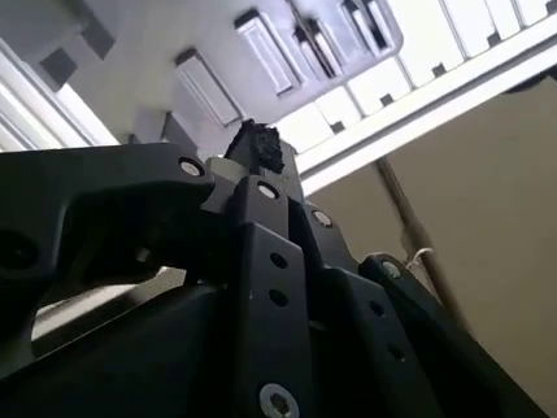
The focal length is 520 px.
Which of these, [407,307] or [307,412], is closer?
[307,412]

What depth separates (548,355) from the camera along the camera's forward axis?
6.039 ft

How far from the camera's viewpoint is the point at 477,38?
0.34 metres

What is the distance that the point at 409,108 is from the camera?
37.2 centimetres

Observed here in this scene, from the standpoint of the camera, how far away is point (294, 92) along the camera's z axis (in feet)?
1.12

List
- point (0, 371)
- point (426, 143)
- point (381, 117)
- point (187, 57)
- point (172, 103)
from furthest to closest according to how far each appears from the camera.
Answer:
point (426, 143) > point (381, 117) > point (172, 103) > point (187, 57) > point (0, 371)

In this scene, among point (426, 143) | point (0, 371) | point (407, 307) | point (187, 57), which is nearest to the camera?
point (0, 371)

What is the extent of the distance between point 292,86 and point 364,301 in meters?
0.27

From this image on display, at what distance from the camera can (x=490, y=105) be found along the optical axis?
1.25m

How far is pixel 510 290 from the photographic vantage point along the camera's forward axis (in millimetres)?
1635

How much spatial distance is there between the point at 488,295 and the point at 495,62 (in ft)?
4.68

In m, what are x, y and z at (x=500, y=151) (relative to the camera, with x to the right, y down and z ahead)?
(0.562, -0.148, 1.326)

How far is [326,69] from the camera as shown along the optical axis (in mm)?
336

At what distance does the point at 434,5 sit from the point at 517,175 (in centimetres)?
117.3

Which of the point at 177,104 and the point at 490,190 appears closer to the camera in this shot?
the point at 177,104

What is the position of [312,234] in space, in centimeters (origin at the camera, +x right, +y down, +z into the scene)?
(0.7, 0.5, 11.4)

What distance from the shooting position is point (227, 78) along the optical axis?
0.34 metres

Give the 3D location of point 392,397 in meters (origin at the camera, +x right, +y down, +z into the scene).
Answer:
(0.016, 0.026, 0.074)

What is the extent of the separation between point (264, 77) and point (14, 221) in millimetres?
284

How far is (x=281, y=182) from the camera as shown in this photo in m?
0.13

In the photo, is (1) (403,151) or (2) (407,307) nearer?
(2) (407,307)

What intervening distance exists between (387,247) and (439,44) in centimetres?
120.0

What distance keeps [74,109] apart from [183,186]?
28.7 cm
